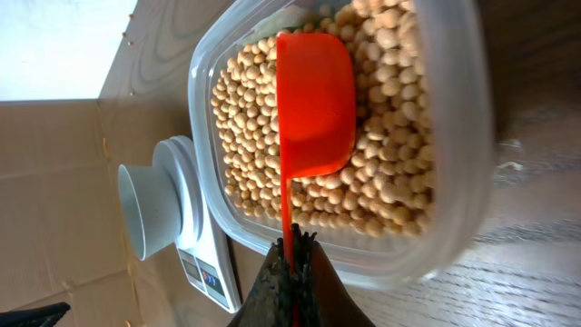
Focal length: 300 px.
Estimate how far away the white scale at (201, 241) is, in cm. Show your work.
Real span ≈ 21.7 cm
Edge pixels: (167, 140), (222, 307)
Apparent span = sqrt((222 - 167)^2 + (307 - 140)^2) = 176 px
Distance = focal length * real span / apparent span = 300 * 21.7 / 176 = 37.0 cm
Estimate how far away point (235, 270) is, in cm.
35.0
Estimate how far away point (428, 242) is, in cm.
8.3
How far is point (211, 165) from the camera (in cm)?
18.9
